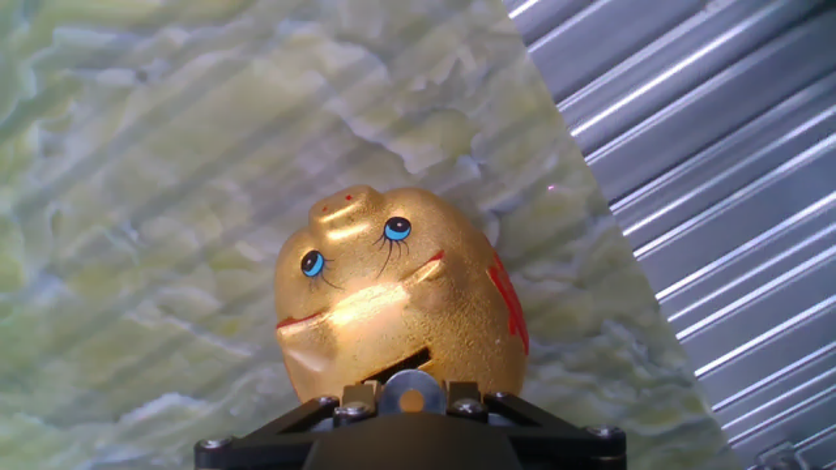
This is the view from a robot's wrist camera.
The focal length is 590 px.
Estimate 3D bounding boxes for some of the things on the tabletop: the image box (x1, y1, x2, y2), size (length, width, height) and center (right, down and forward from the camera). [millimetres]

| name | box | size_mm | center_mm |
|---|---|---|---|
| gold piggy bank | [274, 185, 528, 401] | [124, 91, 119] | [-9, 18, 315] |

